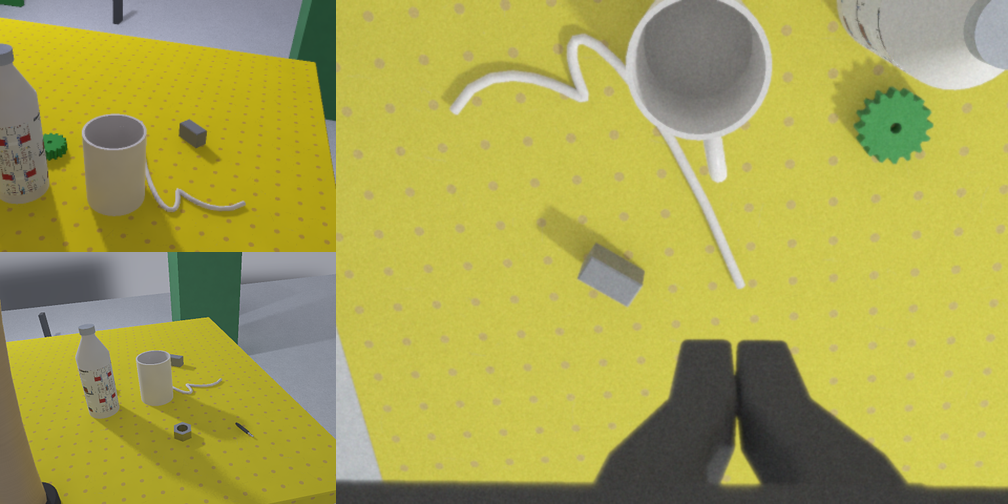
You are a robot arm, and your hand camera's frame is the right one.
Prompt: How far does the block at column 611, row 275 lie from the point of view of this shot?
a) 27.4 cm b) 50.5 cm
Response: b)

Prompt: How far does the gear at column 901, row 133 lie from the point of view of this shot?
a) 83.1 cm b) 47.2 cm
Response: b)

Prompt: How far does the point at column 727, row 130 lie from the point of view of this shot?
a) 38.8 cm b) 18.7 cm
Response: a)

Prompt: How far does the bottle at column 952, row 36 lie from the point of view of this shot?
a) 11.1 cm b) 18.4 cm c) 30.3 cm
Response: c)

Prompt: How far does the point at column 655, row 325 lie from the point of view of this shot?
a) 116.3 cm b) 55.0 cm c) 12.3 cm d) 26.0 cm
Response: b)

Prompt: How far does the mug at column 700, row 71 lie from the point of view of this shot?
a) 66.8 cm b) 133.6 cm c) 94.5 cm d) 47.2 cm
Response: d)

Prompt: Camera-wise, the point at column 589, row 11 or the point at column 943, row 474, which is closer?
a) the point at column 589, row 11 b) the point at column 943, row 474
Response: a)

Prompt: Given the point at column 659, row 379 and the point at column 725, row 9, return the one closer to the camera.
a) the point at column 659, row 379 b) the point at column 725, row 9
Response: b)

